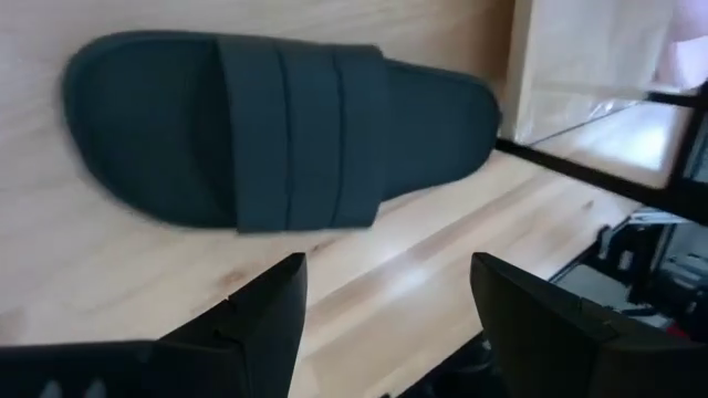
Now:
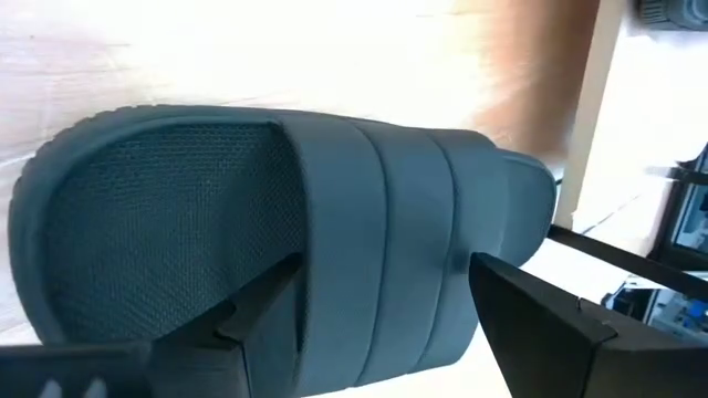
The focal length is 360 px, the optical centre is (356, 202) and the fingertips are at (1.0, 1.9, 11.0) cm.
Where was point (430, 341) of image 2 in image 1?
[338, 204]
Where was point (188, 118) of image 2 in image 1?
[153, 37]
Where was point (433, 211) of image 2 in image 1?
[322, 110]
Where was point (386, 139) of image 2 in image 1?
[291, 54]
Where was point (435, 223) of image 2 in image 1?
[326, 119]
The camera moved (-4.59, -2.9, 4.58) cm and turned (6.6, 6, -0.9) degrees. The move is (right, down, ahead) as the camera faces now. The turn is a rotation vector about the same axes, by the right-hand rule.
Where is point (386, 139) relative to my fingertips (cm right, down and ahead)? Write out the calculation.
In image 1: (291, 54)
Lens distortion: small
With the camera's turn undone = (291, 54) rotated by (-6.6, -6, 0.9) degrees = (257, 96)
Parallax in x = 257 - 386 = -129 px
Pixels from centre = 257 - 356 = -99 px
Depth = (focal length · move right - pixels from centre · move ahead) / parallax = (360 · (-4.59) - (-99) · 4.58) / (-129) = (-1652.4 - (-453.42)) / (-129) = -1198.98 / (-129) = 9.3 cm
Right of the camera = (x - centre x) · depth / focal length = (386 - 356) · 9.3 / 360 = 0.8 cm
Down from the camera = (y - centre y) · depth / focal length = (139 - 202) · 9.3 / 360 = -1.6 cm
From the fingertips = (right, down, depth) - fingertips = (0.8, -1.6, 9.3) - (1.0, 1.9, 11.0) = (-0.2, -3.5, -1.7) cm
Would closing now pinch that exact spot? no
